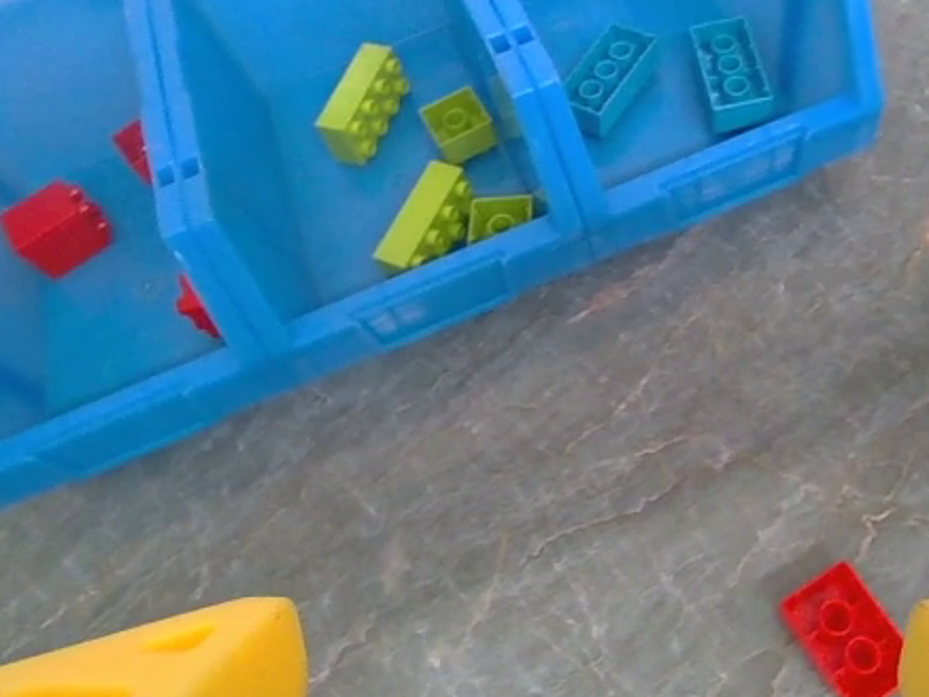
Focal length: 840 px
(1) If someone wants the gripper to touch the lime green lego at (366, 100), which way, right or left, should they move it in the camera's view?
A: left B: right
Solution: A: left
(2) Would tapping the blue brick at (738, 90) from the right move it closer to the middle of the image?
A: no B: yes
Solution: B: yes
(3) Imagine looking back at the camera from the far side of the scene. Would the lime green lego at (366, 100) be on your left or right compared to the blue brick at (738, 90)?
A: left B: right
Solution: B: right
